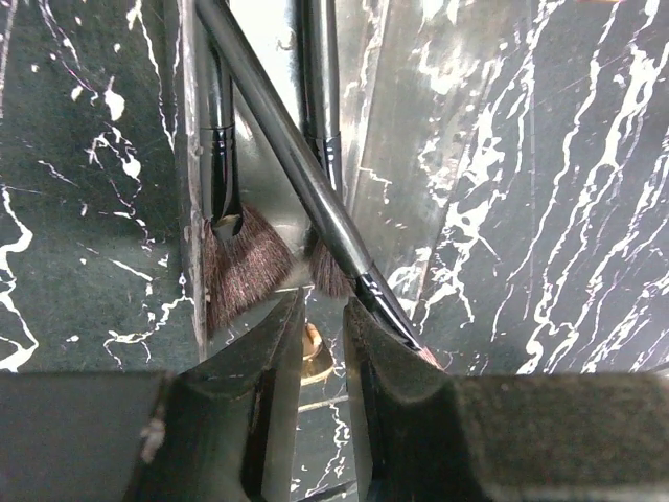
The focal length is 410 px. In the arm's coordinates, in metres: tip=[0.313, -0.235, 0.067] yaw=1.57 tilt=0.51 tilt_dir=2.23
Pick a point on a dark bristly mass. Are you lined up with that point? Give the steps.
Dark bristly mass: pixel (247, 266)
Where the gripper would land: (282, 245)
Gap right in the image ≈ -0.017 m
Gap up in the image ≈ -0.006 m
Image right, in the arm's axes = (cos(yaw), sin(yaw)) = (cos(1.57), sin(1.57)) = (0.001, 1.000)
Image up, in the arm's axes = (-sin(yaw), cos(yaw)) = (-1.000, 0.001)
Move = gap right × image right + gap up × image up = -0.017 × (0.001, 1.000) + (-0.006) × (-1.000, 0.001) = (0.006, -0.017) m
Goal = tip + move = (0.313, -0.235) + (0.006, -0.017) = (0.319, -0.252) m
Distance to move = √(0.006² + (-0.017)²) = 0.018 m
Lined up (within 0.02 m)? 0.018 < 0.02, so yes
